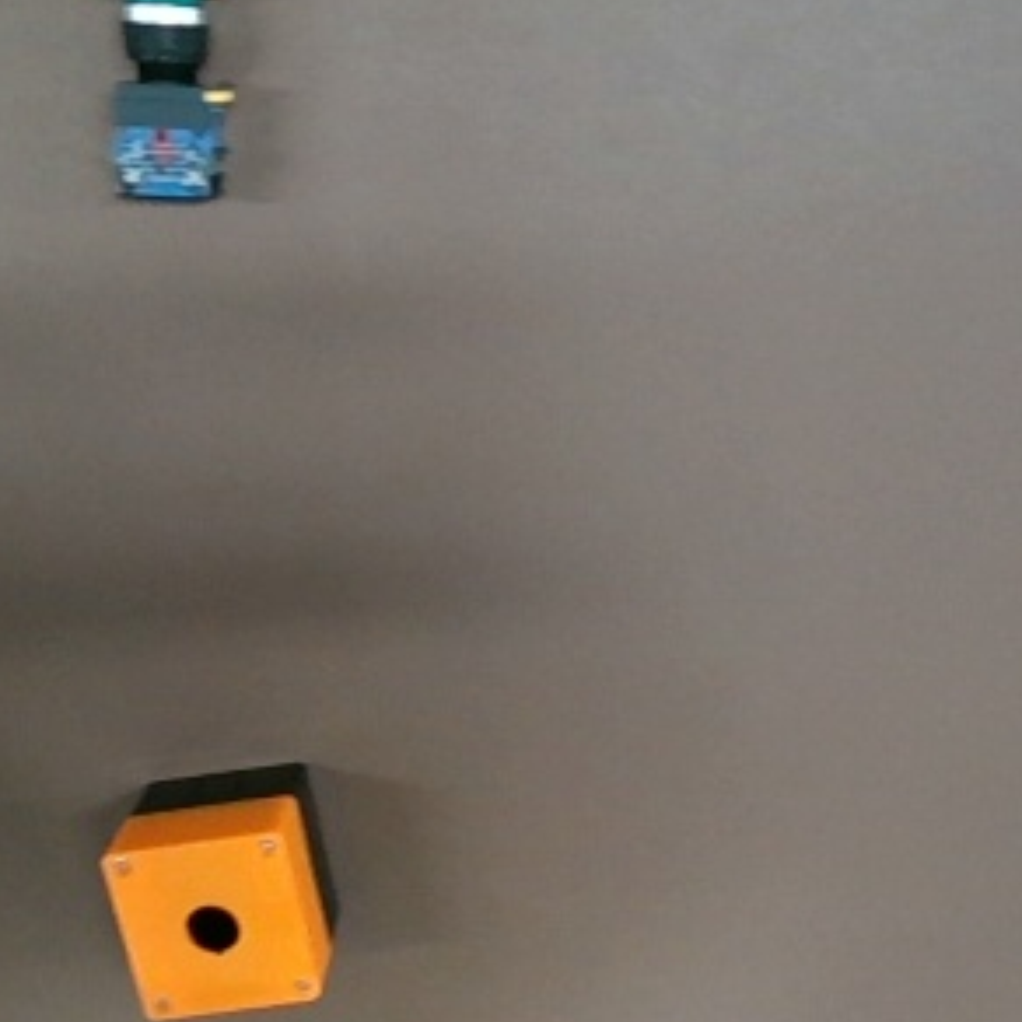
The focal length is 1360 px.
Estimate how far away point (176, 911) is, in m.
0.534
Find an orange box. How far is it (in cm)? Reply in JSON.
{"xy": [218, 887], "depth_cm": 53.1}
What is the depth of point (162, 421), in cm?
53.5
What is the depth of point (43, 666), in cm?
56.6
